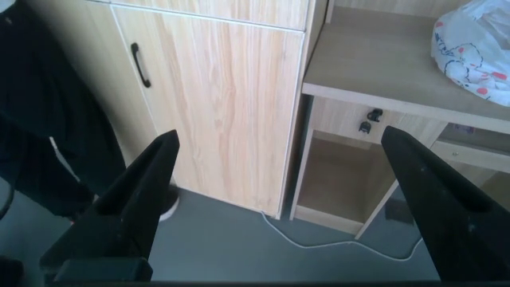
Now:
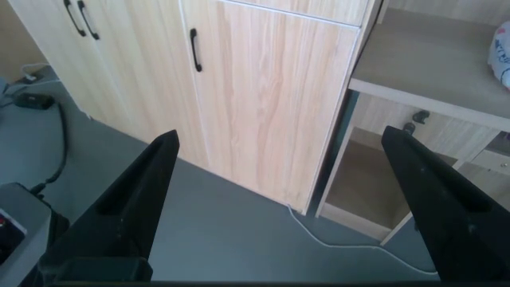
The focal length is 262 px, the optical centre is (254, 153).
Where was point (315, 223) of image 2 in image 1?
[290, 226]
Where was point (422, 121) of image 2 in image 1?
[377, 119]
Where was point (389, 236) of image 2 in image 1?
[362, 229]
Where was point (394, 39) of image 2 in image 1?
[343, 38]
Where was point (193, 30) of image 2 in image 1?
[134, 45]
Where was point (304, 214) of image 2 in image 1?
[277, 218]
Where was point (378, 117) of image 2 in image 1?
[334, 119]
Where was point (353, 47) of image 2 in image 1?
[300, 51]
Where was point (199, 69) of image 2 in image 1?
[147, 85]
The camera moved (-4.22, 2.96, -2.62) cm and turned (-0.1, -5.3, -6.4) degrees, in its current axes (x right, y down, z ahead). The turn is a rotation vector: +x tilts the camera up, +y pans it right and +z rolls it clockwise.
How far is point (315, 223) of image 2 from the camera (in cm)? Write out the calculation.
In image 1: (290, 226)
Lens distortion: small
With the camera's turn undone = (290, 226) rotated by (0.1, 5.3, 6.4) degrees = (306, 232)
Disparity in x = 306 - 315 = -9 px, too small to triangulate
Estimated depth ~ 111.9 cm
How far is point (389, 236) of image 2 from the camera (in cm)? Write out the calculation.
In image 1: (362, 229)
Lens distortion: small
With the camera's turn undone = (362, 229) rotated by (0.1, 5.3, 6.4) degrees = (382, 245)
Disparity in y = 245 - 236 = 9 px, too small to triangulate
Estimated depth ~ 99.1 cm
